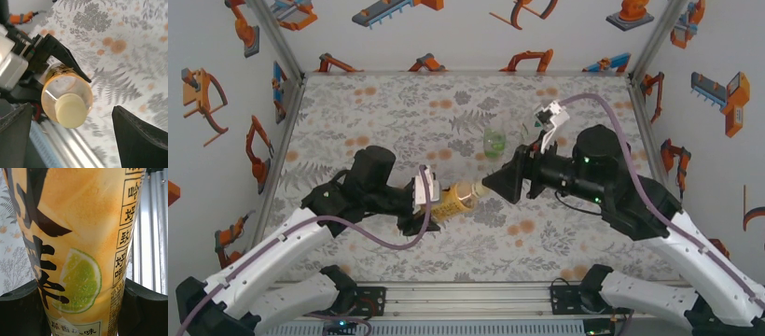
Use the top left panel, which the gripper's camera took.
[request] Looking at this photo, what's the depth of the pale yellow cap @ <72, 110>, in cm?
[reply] 18.0
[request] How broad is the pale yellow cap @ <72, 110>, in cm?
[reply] 3.0
